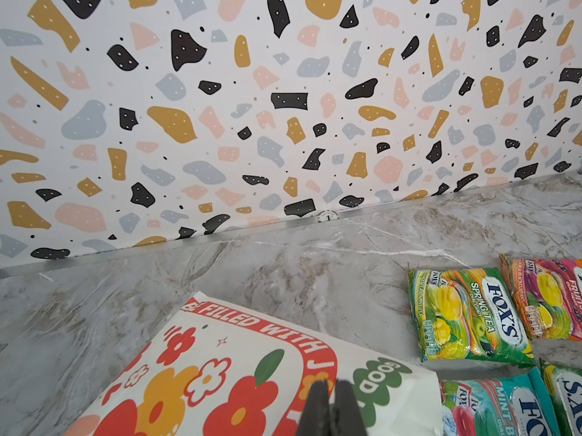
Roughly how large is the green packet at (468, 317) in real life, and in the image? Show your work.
Physical span ≈ 14.5 cm
Opposite edges: (414, 319), (519, 317)
Apparent span = sqrt((519 - 414)^2 + (319 - 317)^2) = 105 px
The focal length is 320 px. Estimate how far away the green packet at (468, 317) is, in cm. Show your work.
Depth = focal length * physical span / apparent span = 320 * 14.5 / 105 = 44.2 cm
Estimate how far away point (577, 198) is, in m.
0.64
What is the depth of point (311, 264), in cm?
50.3
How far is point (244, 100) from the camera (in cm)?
43.2
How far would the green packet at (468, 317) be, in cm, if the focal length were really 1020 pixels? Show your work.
Depth = focal length * physical span / apparent span = 1020 * 14.5 / 105 = 140.9 cm
